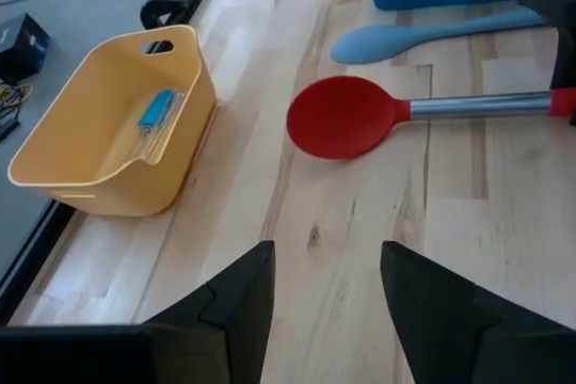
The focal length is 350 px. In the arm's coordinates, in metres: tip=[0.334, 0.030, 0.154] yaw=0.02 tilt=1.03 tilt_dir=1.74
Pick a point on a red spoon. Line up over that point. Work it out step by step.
Red spoon: pixel (345, 113)
Where the gripper would land: (369, 360)
Offset right in the image ≈ 0.007 m (measured in the arm's xy plane; from this camera angle, the point appears left of the landing spot)
Offset up in the image ≈ 0.194 m
Image right, in the arm's axes = (cos(yaw), sin(yaw)) = (cos(0.02), sin(0.02)) = (1.000, 0.020)
Image up, in the arm's axes = (-sin(yaw), cos(yaw)) = (-0.020, 1.000)
Move = offset right * image right + offset up * image up = 0.007 * (1.000, 0.020) + 0.194 * (-0.020, 1.000) = (0.003, 0.194) m
Target = tip + move = (0.334, 0.030) + (0.003, 0.194) = (0.337, 0.224) m
Length of the move = sqrt(0.003^2 + 0.194^2) = 0.194 m
Lined up already (within 0.02 m)? 0.194 >= 0.02, so no
